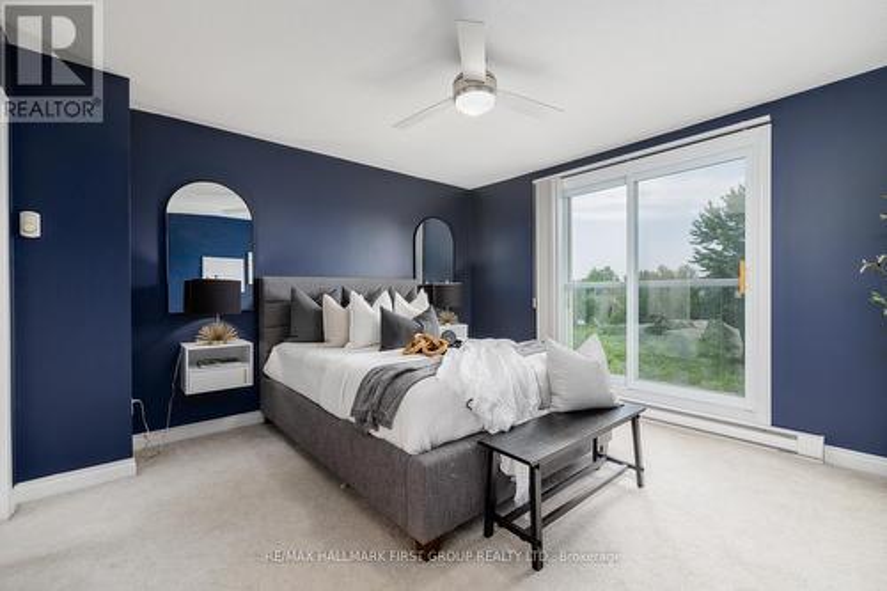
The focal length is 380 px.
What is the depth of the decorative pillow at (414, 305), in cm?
387.4
